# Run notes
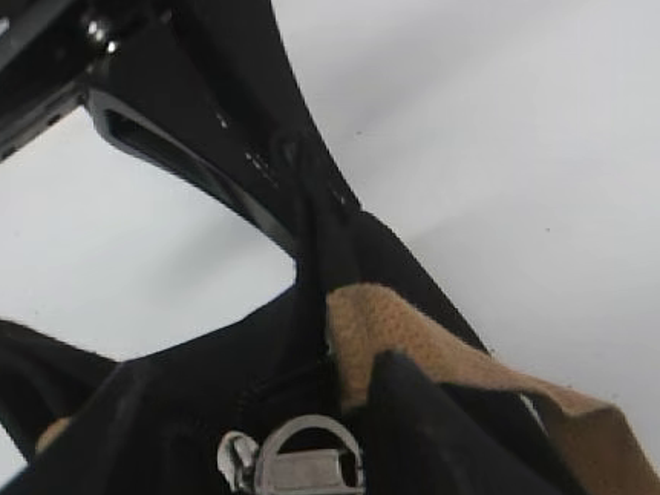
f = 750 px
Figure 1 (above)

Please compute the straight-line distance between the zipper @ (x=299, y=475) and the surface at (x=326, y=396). 0.018 m
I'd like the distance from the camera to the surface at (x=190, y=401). 0.145 m
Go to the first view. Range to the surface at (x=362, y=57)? 0.386 m
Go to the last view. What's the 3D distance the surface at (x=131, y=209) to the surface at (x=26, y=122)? 0.183 m
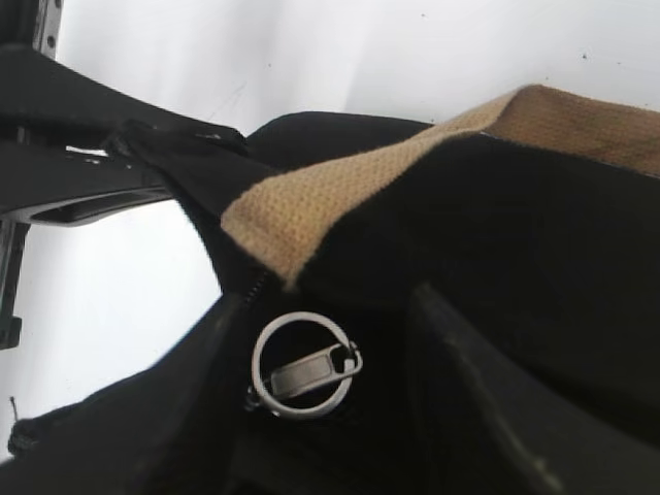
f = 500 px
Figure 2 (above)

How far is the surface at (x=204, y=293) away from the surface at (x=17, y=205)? 0.204 m
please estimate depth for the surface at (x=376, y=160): 0.137 m
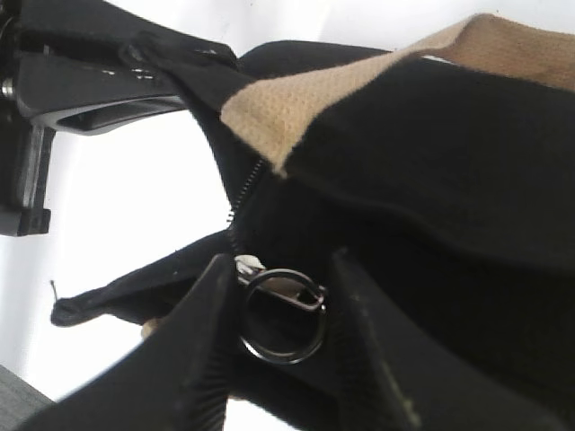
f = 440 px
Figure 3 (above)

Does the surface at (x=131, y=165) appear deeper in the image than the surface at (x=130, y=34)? yes
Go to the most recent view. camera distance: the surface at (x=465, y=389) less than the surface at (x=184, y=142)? yes
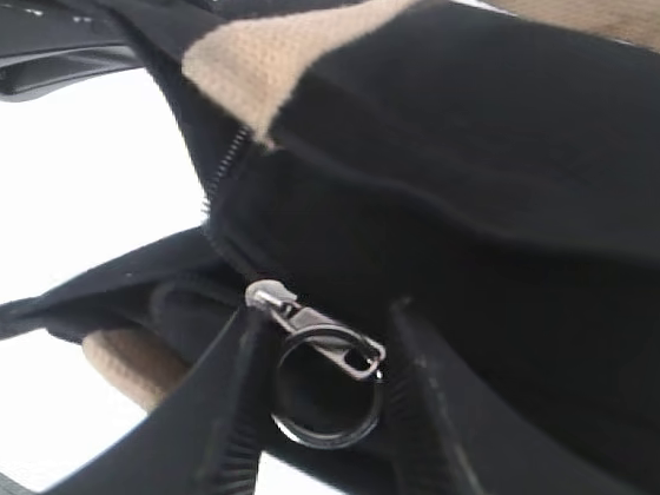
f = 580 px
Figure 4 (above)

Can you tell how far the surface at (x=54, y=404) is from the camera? 0.418 m
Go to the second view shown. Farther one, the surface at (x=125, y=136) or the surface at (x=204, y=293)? the surface at (x=204, y=293)
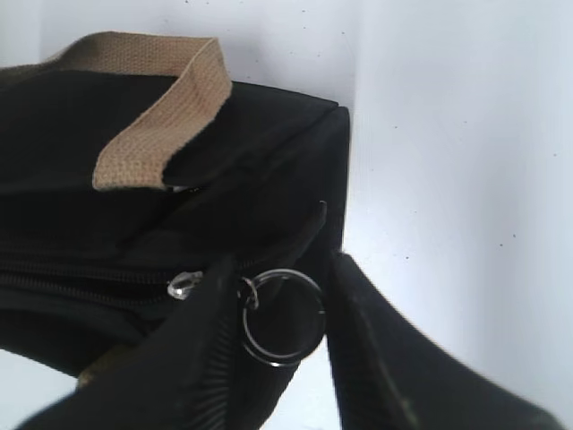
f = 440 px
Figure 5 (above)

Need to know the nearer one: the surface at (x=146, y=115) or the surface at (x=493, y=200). the surface at (x=146, y=115)
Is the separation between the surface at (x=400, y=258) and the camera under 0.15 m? no
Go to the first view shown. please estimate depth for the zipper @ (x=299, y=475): 0.142 m
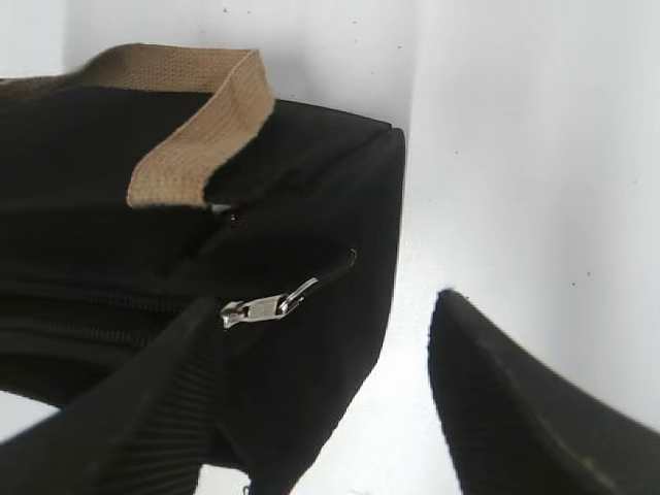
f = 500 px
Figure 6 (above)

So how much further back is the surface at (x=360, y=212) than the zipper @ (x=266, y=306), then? 0.063 m
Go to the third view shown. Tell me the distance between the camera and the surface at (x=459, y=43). 0.188 m
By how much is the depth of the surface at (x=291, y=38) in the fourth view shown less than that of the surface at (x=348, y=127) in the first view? 0.249 m
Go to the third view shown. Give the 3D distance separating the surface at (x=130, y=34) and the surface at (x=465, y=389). 0.147 m
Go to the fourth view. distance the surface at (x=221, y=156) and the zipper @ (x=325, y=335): 0.047 m
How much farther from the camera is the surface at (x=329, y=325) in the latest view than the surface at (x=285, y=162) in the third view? 0.113 m
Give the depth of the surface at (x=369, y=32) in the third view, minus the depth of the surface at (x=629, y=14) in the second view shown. 0.042 m
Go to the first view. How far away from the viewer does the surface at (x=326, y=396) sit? 0.154 m
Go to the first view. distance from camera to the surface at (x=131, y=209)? 0.370 m
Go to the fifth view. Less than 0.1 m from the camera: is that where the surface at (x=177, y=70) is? no
